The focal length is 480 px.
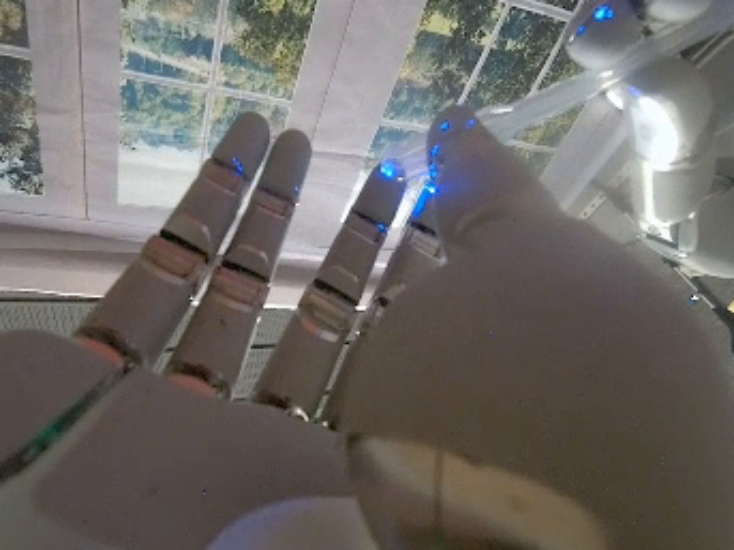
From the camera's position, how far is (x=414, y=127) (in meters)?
0.795

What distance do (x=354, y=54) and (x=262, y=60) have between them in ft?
0.423

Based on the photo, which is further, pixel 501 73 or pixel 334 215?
pixel 334 215

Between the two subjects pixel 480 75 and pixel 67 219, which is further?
pixel 480 75

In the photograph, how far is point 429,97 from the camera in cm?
76.9

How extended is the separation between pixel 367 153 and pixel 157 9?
1.194 feet

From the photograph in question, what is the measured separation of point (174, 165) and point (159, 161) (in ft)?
0.073

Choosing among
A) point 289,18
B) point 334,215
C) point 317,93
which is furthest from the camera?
point 334,215

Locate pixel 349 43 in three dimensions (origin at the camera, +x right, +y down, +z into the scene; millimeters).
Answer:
(-27, -291, 661)

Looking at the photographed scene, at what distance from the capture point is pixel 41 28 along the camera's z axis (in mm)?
524

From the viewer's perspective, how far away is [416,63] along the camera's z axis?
2.359 feet

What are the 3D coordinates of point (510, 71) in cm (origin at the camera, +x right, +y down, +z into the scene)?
(22.1, -29.6, 79.0)

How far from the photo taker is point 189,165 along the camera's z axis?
0.706 meters

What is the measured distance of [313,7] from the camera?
2.013ft

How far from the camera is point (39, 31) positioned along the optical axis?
1.721 feet

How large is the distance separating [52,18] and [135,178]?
0.723 feet

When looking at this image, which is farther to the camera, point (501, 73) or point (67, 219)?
point (501, 73)

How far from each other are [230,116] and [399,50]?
25.6cm

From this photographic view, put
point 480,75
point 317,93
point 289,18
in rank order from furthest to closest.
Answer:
point 480,75 → point 317,93 → point 289,18

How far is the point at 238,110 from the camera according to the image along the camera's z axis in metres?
0.671

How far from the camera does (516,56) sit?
77.5 centimetres

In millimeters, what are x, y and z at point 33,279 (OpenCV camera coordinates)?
(-549, 6, 731)

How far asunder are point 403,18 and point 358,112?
133mm
